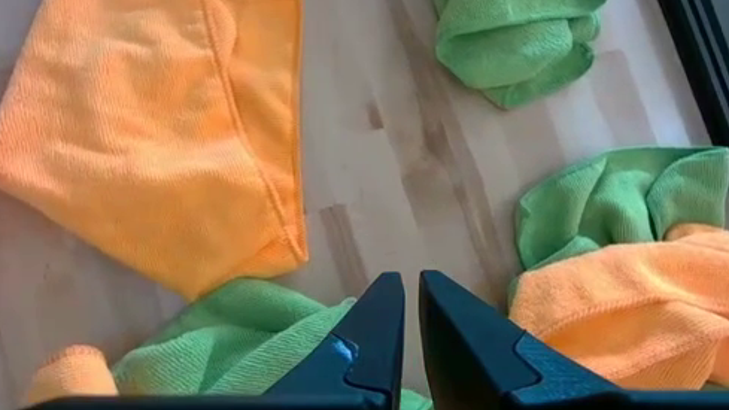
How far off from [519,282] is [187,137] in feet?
0.765

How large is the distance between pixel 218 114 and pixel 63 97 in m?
0.091

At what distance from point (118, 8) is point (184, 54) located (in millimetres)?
56

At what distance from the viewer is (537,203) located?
345 mm

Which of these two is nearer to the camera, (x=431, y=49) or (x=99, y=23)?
(x=99, y=23)

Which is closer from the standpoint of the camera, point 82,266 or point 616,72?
point 82,266

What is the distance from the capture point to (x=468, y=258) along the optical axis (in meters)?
0.344

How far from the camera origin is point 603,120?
0.383 metres

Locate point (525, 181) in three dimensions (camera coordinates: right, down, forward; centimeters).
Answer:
(12.1, -1.8, 36.2)

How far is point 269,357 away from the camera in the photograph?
0.271 meters

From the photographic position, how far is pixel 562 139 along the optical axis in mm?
374

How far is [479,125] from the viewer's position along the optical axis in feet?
1.189

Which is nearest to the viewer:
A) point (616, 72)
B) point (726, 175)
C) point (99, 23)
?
point (99, 23)

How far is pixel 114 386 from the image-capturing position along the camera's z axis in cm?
23.6

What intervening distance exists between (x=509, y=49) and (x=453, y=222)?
0.417ft

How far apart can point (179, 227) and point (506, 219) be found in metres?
0.224

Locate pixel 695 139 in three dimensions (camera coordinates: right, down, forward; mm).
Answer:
(277, -55, 397)

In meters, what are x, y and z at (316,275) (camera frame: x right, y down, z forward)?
(-0.032, 0.047, 0.323)

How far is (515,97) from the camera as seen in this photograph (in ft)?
1.188

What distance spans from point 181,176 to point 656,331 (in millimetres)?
293

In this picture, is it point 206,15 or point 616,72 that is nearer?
point 206,15

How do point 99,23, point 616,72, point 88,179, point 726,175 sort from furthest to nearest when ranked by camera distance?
1. point 616,72
2. point 726,175
3. point 99,23
4. point 88,179

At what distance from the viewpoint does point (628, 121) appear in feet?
1.272
